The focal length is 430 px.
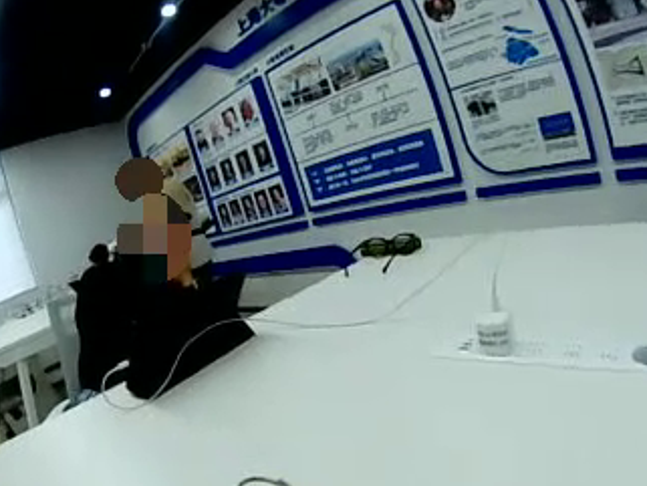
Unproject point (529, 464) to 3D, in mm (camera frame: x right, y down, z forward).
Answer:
(150, 145, 241)

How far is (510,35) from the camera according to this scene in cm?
175.2

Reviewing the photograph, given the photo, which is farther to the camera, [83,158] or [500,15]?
[83,158]

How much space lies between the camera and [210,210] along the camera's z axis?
12.690ft

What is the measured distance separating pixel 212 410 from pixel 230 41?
10.342ft

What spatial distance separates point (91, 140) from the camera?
432.4 cm

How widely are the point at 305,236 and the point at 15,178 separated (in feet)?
10.670

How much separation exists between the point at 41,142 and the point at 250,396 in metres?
4.769

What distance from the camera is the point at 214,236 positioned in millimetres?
3983

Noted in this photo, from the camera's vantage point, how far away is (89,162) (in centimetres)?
428.7

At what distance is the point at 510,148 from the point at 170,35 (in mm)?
3115

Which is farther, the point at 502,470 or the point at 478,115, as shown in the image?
the point at 478,115

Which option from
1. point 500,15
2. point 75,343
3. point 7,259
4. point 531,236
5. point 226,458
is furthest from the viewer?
point 7,259

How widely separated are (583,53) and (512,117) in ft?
1.710

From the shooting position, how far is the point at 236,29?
2.910m

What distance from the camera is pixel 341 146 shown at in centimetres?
267.7

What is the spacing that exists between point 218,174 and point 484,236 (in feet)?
9.754

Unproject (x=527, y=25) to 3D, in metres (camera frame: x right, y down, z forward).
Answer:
(0.999, -1.065, 1.678)

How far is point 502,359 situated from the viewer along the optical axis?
15.70 inches

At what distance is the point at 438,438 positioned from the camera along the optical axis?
12.03 inches

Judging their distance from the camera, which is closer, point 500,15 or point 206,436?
point 206,436

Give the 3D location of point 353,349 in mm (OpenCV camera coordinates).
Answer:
(41, 137, 535)

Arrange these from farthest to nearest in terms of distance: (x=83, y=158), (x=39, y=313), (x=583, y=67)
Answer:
1. (x=83, y=158)
2. (x=39, y=313)
3. (x=583, y=67)
